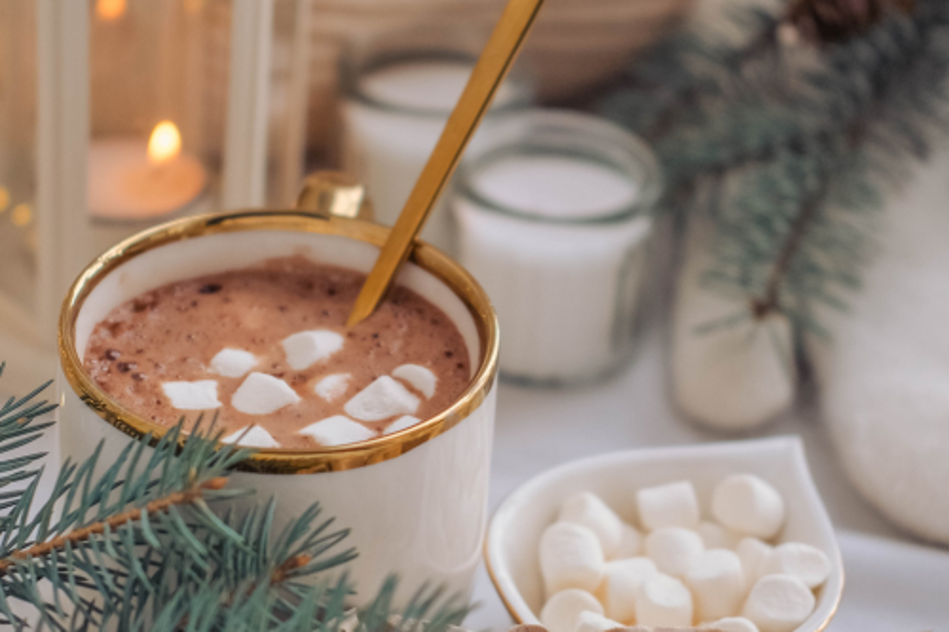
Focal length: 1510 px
<question>Which would be longer on a tape measure, the marshmallow @ (338, 431) or the hot chocolate?
1) the hot chocolate
2) the marshmallow</question>
<answer>1) the hot chocolate</answer>
<question>how wide the glass jar @ (560, 240) is?
1) 36 mm
2) 58 mm</question>
<answer>2) 58 mm</answer>
<question>Is the marshmallow @ (338, 431) nearer to the camera than the glass jar @ (560, 240), or the other way round?
1) the glass jar
2) the marshmallow</question>
<answer>2) the marshmallow</answer>
<question>What size is the glass jar @ (560, 240) along its longest edge?
1) 82 mm
2) 39 mm</question>
<answer>1) 82 mm</answer>
